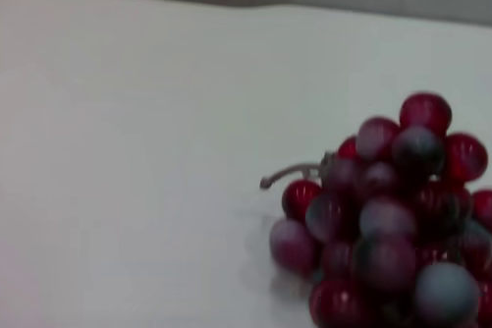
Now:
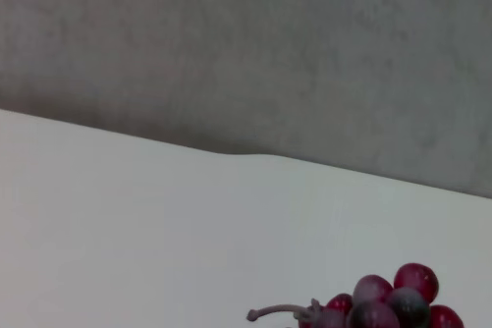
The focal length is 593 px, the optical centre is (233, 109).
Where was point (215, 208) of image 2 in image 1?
[232, 62]
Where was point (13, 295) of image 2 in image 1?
[32, 157]
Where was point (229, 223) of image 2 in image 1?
[247, 76]
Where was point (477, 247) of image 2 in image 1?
out of view
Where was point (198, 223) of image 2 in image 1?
[216, 78]
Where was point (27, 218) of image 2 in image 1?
[39, 84]
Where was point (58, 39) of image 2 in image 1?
out of view
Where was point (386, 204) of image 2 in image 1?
[412, 45]
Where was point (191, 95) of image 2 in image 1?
out of view
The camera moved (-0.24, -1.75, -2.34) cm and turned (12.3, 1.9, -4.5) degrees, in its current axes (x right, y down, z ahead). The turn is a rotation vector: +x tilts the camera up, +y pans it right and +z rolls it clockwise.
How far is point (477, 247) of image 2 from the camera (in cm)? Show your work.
Match in image 1: out of view, so can't triangulate
Estimated depth ~ 46.0 cm
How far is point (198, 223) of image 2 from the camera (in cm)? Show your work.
Match in image 1: (216, 78)
Lens distortion: small
Corrected for the turn = (216, 78) rotated by (-12.3, -1.9, 4.5) degrees = (193, 204)
Parallax in y = 204 - 223 = -19 px
Pixels from centre = 204 - 109 = 95 px
Depth = (focal length * move down - pixels from centre * move ahead) / parallax = (593 * (-1.75) - 95 * (-2.34)) / (-19) = (-1037.75 - (-222.3)) / (-19) = -815.45 / (-19) = 42.9 cm
